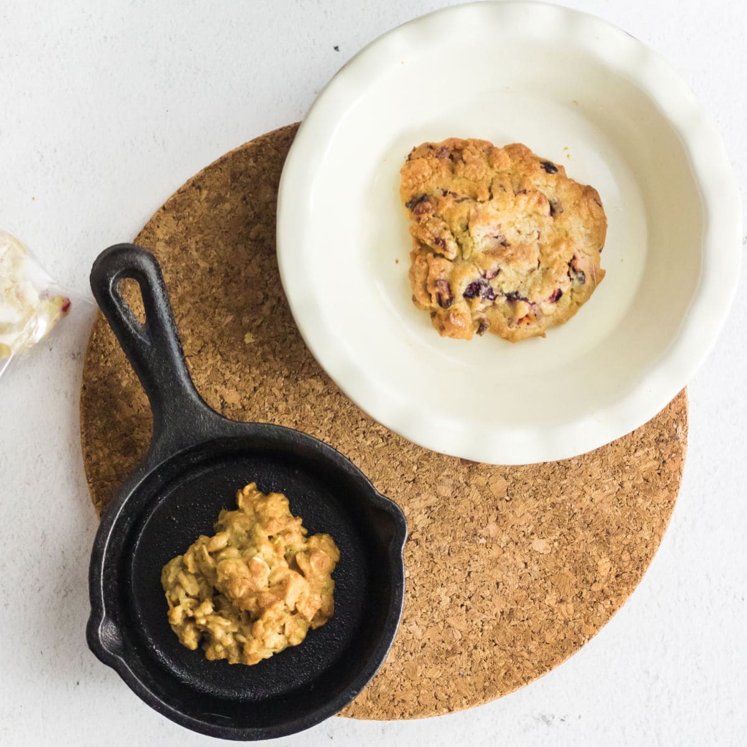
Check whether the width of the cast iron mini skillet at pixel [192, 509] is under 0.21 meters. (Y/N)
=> Y
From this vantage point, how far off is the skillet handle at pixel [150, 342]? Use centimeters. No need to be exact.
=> Its depth is about 33 centimeters.
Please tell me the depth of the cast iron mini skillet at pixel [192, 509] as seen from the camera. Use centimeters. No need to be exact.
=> The camera is 36 centimeters from the cast iron mini skillet at pixel [192, 509].
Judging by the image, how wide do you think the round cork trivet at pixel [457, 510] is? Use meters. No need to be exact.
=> Looks like 0.19 meters.
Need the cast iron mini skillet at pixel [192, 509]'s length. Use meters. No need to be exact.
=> close to 0.16 meters
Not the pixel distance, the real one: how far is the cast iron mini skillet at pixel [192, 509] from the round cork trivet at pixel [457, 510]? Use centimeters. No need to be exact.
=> The distance is about 8 centimeters.
